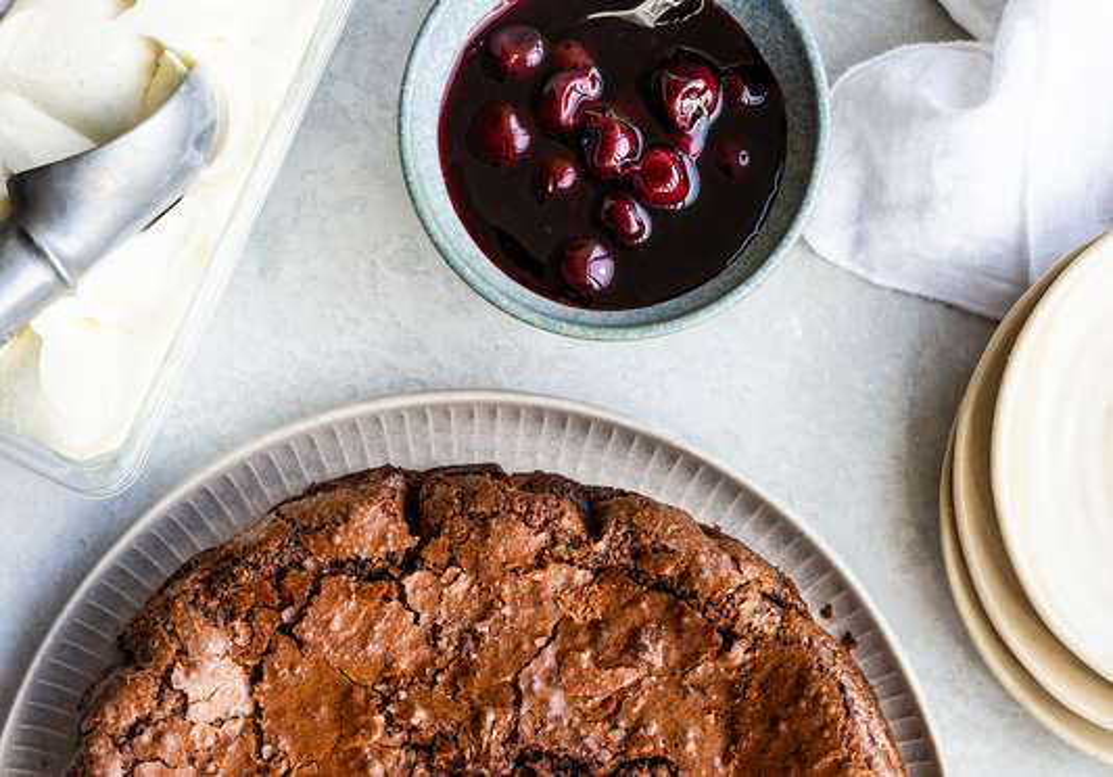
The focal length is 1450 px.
Work out how far the cherry at 685,88 is from the camera's viewpoint.
432 millimeters
Tell me the width of the cherry at 685,88 in the real world.
19 millimeters
